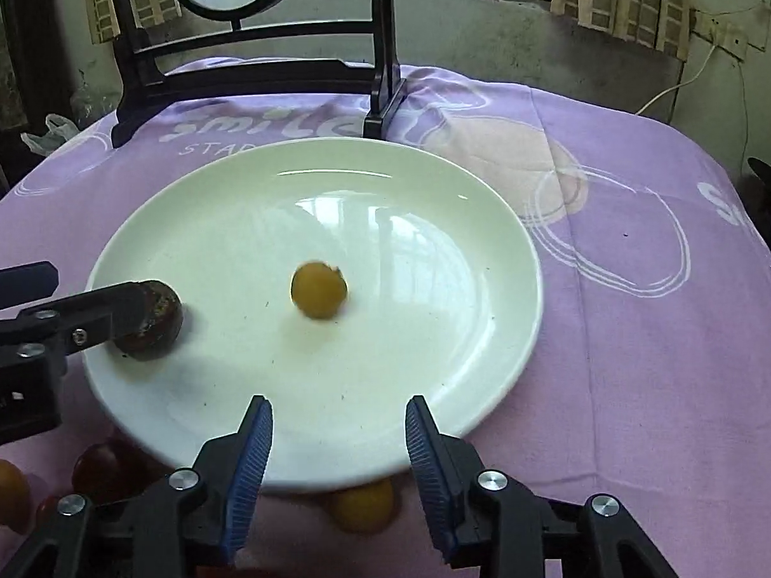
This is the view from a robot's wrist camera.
Input: Give your best guess for how wide the small yellow fruit at [318, 286] is.
Output: Maybe 2.8 centimetres.
Input: Need depth of the white plate at [441, 314] from the camera.
Output: Looks like 20.1 centimetres.
Input: Give an estimate of the distance between the white plate at [441, 314] and the small yellow fruit at [318, 286].
Output: About 6.6 centimetres.
